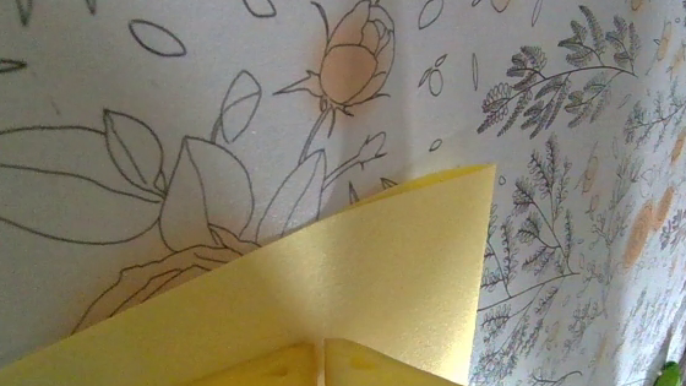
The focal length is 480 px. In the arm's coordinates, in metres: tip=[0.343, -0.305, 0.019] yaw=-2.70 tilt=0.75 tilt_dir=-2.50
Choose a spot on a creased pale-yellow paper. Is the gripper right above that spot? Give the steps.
Creased pale-yellow paper: pixel (381, 275)
Where the gripper would land: (314, 360)
Gap right in the picture ≈ 0.017 m
Gap up in the picture ≈ 0.014 m
Picture right, in the arm's axes = (cos(yaw), sin(yaw)) = (cos(-2.70), sin(-2.70)) = (-0.904, -0.427)
Picture up, in the arm's axes = (-sin(yaw), cos(yaw)) = (0.427, -0.904)
Move = gap right × picture right + gap up × picture up = 0.017 × (-0.904, -0.427) + 0.014 × (0.427, -0.904) = (-0.009, -0.020) m
Goal = tip + move = (0.343, -0.305) + (-0.009, -0.020) = (0.334, -0.325) m
Length of the move = √((-0.009)² + (-0.020)²) = 0.022 m
Lined up (within 0.02 m)? 0.022 ≥ 0.02, so no
